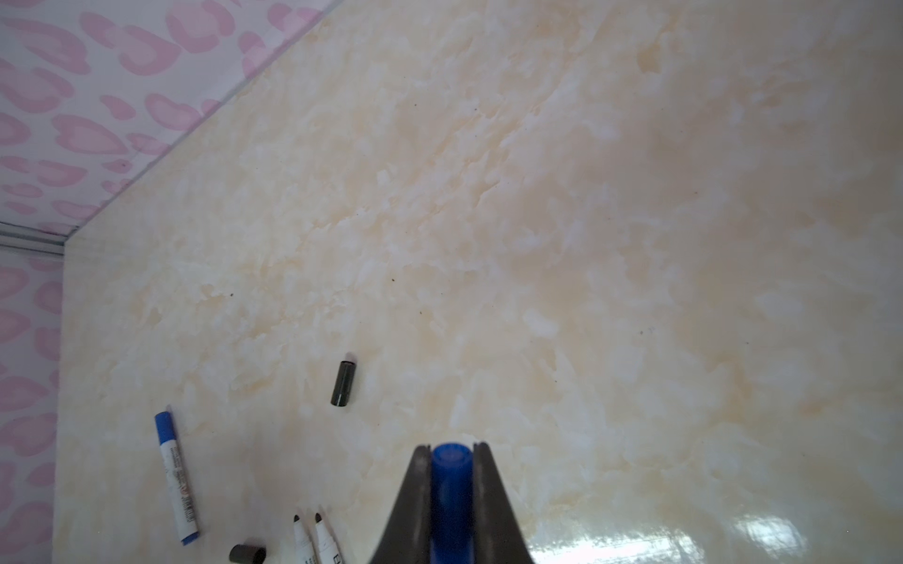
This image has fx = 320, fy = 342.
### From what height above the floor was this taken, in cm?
23.4

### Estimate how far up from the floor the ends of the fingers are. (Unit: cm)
14.1

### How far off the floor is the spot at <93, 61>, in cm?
9.3

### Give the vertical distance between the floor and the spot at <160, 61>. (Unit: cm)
5.3

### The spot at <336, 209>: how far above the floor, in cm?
0.0

